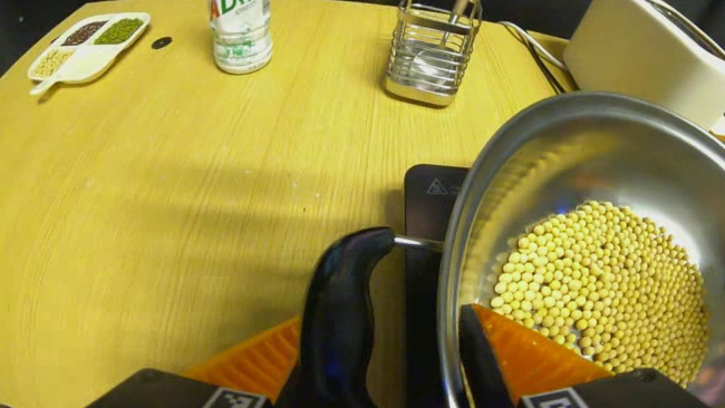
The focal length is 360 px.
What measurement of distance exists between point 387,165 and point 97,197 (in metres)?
0.254

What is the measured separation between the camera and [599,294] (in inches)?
7.47

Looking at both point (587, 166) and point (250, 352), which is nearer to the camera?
point (250, 352)

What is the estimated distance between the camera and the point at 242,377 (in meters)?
0.095

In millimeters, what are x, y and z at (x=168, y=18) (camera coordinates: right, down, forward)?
(-296, -290, 401)

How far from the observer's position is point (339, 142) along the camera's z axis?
30.0 cm

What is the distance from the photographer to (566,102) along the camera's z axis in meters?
0.180

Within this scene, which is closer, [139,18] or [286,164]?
[286,164]

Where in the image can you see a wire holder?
[433,45]

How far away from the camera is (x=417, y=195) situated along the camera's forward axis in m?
0.206

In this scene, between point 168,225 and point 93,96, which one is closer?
point 168,225

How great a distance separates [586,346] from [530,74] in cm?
37.5

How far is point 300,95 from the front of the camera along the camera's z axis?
0.331m

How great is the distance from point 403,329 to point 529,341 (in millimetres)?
108

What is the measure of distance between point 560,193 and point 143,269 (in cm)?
30.1

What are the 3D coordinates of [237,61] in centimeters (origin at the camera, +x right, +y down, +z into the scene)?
(-13.3, -16.0, 32.4)

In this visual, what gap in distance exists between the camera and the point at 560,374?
88 millimetres

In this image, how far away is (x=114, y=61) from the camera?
0.337 m
